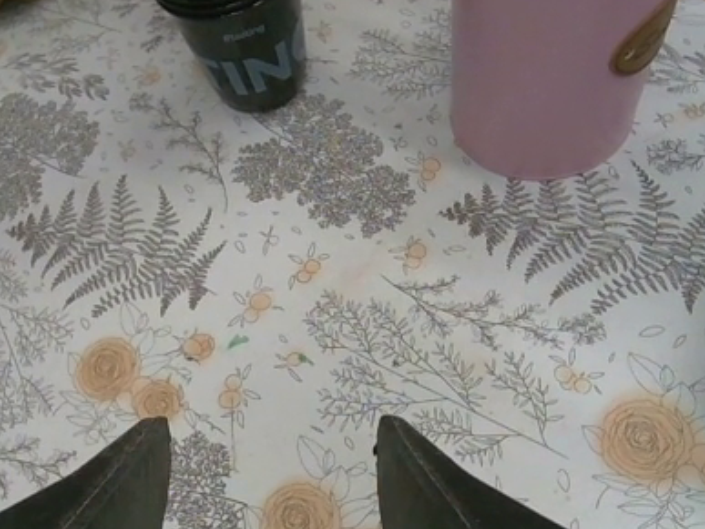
How far away from the viewer does point (133, 84) sit, in centimetres? No need to be exact. Number only.
52
what depth is point (430, 517) at
Report lengths in centimetres. No need to be exact. Number only.
10
please estimate depth for point (376, 343)
Report lengths in centimetres. No need to be exact. Number only.
39
what is distance of point (651, 155) to the camera
Report lengths in centimetres. No need to be exact. Number only.
43
How far does point (656, 174) lie from the point of view of this shot, in centimetres? No need to be exact. Number only.
42
Distance, point (430, 517) to point (656, 174), in centimetres? No need to be exact. Number only.
37
What's the distance to point (319, 92) from the camera position, in centimetres? No need to be exact. Number only.
49
distance from camera to point (445, 90), in centimetres? No need to be exact. Number only.
47
